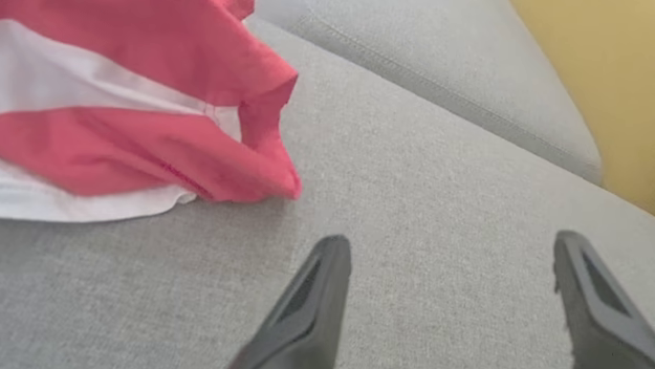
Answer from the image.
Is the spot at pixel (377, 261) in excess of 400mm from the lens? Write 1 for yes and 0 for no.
0
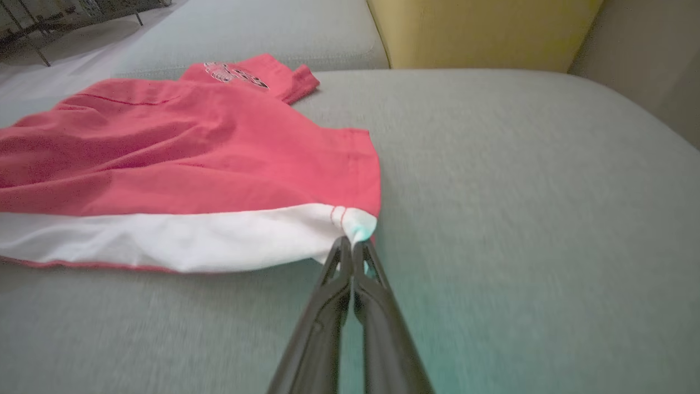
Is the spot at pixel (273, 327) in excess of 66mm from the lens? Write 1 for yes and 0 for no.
1
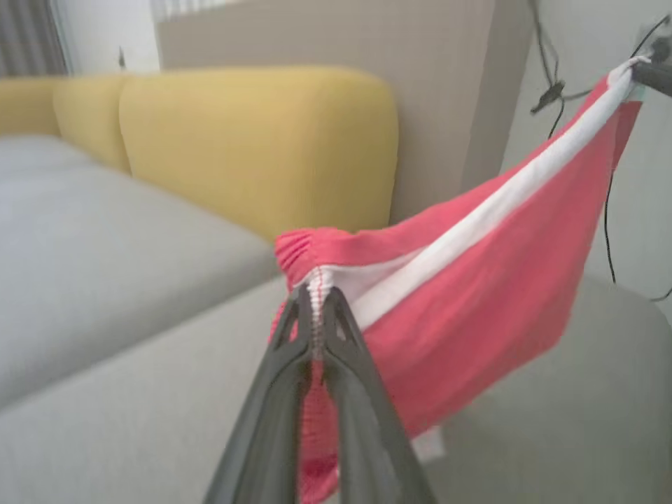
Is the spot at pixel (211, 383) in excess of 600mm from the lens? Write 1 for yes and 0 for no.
0
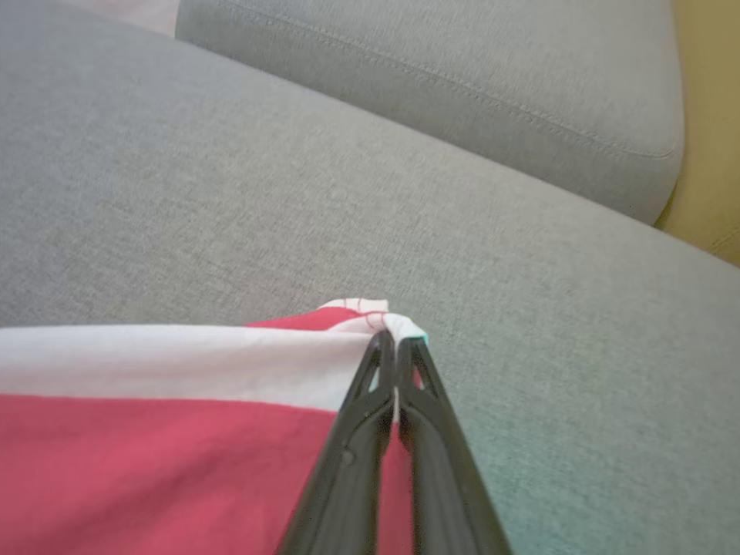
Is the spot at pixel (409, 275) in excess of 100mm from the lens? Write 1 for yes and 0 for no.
1
